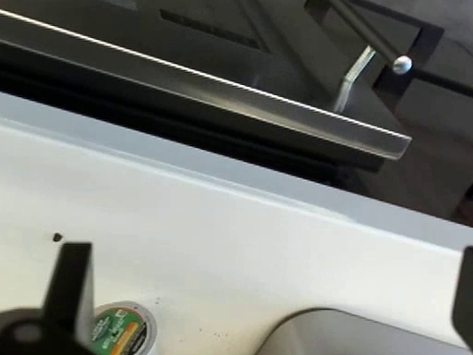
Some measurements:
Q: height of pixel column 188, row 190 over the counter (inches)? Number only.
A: 0.0
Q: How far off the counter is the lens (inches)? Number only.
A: 12.7
